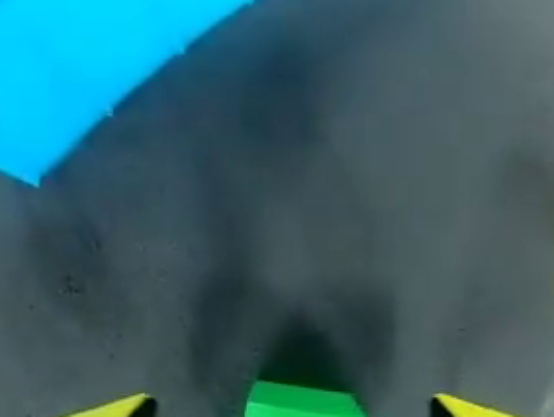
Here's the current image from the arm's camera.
Taking depth into account, what's the distance between the point at (159, 132) and the point at (304, 226), in mm?
~58 mm

The point at (304, 226) is how far from the camera, in mm?
~125 mm

In this picture, how far from the camera is the point at (247, 190), in mm?
~129 mm

From this vantage point, how far off is the point at (139, 79), in mm?
~139 mm

Is the point at (402, 181) in excess of 50 mm from the lens? True or false?
true

Can you tell how far the point at (112, 294) is from the camera, in mm?
~124 mm

Let me know whether the point at (159, 132) is farther from the camera than 90 mm. True or false?
true

